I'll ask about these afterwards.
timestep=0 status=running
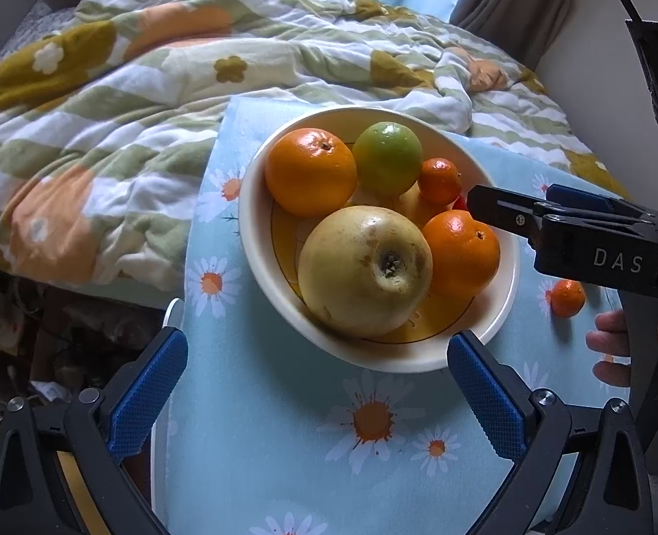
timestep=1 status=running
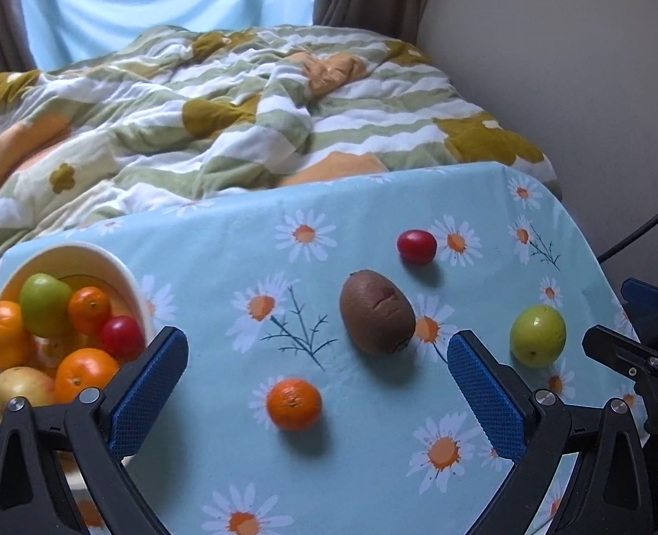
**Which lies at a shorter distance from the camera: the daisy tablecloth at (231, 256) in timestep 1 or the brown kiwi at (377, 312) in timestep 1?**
The brown kiwi

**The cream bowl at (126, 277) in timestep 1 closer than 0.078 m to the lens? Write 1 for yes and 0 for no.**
0

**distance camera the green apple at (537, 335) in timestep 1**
0.200 m

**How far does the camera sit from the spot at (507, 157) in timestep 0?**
0.299 m

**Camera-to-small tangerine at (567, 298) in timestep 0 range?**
0.210 m

